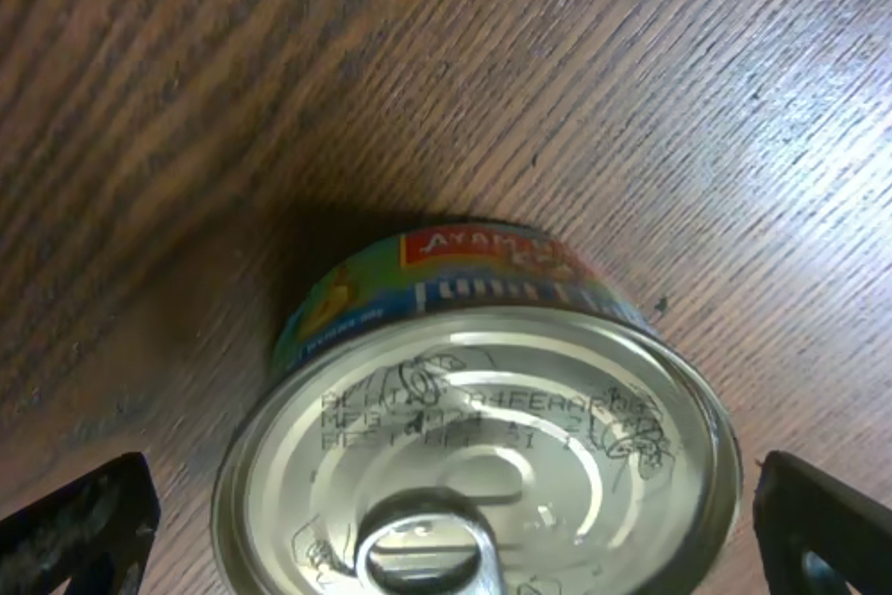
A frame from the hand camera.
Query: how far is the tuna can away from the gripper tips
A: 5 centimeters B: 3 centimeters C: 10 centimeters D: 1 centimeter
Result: B
